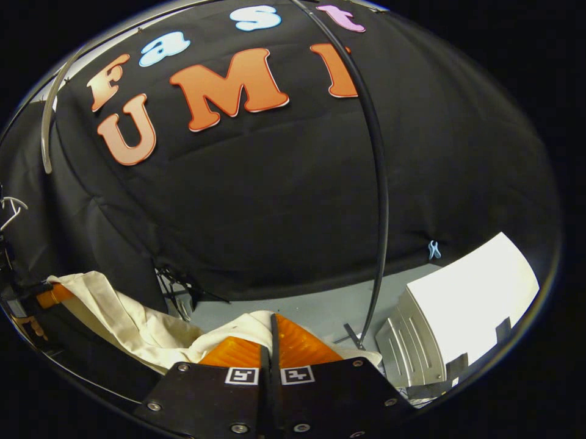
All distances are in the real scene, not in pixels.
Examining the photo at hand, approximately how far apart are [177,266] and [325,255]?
82.8 cm

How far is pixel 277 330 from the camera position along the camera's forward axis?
0.109 m

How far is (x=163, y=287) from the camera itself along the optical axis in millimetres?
1030

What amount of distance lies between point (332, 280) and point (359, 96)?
108.3cm

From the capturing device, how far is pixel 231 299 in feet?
3.757

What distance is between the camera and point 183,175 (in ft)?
2.172

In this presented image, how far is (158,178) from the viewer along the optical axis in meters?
0.645

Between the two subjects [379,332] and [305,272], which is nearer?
[379,332]

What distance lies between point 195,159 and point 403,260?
1.283m

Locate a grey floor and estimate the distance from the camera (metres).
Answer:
[312, 308], 1.054 metres

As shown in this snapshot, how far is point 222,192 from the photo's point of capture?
2.398 feet

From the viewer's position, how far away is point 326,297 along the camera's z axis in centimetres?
109.8

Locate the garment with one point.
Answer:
(141, 328)

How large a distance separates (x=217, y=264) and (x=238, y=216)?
0.382 m

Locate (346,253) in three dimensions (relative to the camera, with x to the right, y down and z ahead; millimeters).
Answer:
(286, 199, 987)

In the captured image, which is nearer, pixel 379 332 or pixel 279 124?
pixel 279 124

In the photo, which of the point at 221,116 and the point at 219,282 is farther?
the point at 219,282

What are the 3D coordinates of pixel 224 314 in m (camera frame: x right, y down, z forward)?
(-0.445, 0.742, 1.115)

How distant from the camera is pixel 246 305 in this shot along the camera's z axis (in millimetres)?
1154
